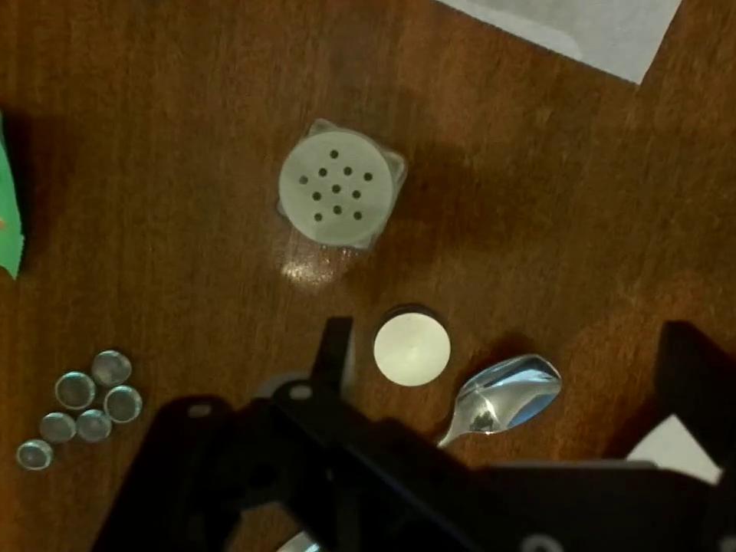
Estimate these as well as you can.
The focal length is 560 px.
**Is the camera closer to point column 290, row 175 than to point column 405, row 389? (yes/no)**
yes

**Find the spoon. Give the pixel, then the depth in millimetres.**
column 510, row 393, 295mm

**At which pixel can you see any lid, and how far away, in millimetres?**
column 412, row 349, 302mm

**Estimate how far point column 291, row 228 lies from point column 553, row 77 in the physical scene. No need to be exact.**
approx. 156mm

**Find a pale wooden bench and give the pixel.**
I can't see the pale wooden bench here.

